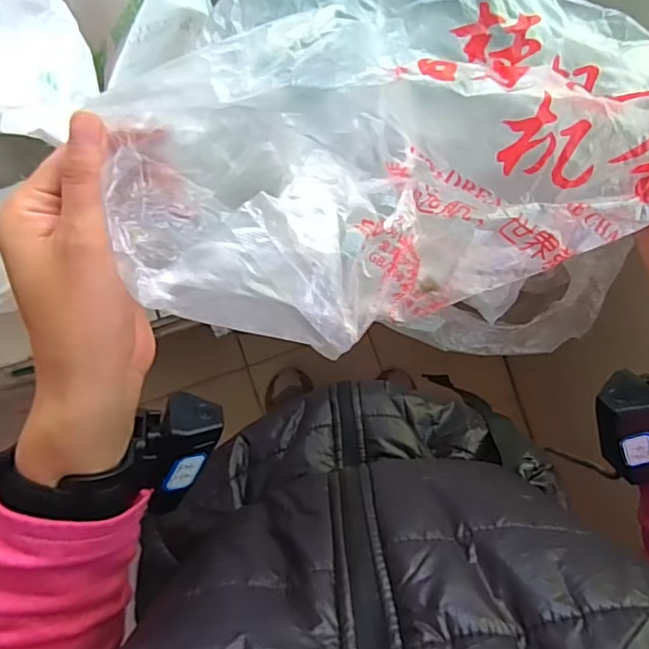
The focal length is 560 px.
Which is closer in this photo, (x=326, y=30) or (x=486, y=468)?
(x=326, y=30)

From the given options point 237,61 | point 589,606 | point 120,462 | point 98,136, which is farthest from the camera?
point 120,462

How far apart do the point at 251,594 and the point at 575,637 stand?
0.13 meters

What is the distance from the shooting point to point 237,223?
0.673 feet

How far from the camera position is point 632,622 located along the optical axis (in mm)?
189

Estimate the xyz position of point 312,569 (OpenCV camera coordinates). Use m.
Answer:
(-0.003, 0.105, 0.254)

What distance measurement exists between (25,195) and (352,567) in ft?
0.71

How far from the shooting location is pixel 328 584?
9.68 inches

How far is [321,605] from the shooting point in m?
0.24

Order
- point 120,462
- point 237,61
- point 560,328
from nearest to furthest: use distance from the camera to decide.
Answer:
point 237,61
point 120,462
point 560,328

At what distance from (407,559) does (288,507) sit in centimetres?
8.2

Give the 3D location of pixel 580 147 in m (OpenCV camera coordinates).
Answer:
(0.104, -0.072, 0.213)

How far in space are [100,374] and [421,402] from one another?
277 mm

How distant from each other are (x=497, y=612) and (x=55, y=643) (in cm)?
22.2

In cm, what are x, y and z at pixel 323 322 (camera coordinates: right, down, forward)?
(0.1, -0.1, 20.6)

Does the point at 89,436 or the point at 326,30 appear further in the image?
the point at 89,436

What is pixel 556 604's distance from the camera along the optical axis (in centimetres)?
20.4

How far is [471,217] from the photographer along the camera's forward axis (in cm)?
21.6

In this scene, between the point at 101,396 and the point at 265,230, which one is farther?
the point at 101,396

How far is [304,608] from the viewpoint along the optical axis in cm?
23.7

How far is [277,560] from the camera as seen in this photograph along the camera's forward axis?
10.66 inches

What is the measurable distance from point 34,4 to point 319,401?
345 millimetres

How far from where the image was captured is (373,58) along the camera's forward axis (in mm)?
229
